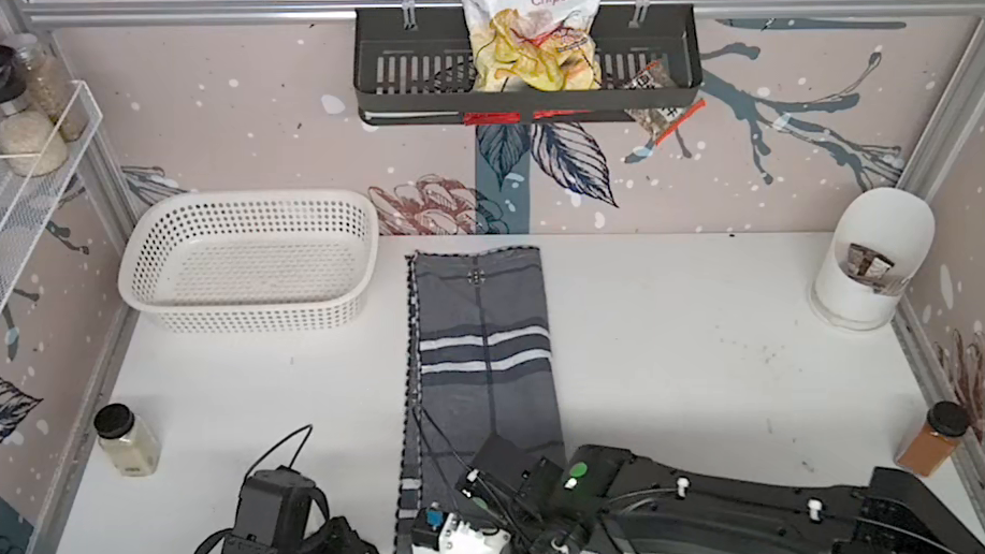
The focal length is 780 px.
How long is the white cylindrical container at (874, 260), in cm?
20.1
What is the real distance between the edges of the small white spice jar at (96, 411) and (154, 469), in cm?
10.2
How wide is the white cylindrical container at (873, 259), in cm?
11.7
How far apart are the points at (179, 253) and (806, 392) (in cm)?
95.3
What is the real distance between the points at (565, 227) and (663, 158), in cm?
18.6
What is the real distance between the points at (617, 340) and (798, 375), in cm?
25.2
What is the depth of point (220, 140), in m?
1.134
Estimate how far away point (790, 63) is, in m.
1.058
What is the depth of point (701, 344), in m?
1.111
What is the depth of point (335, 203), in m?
1.210
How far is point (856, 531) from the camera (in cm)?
48.7
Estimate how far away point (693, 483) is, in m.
0.569
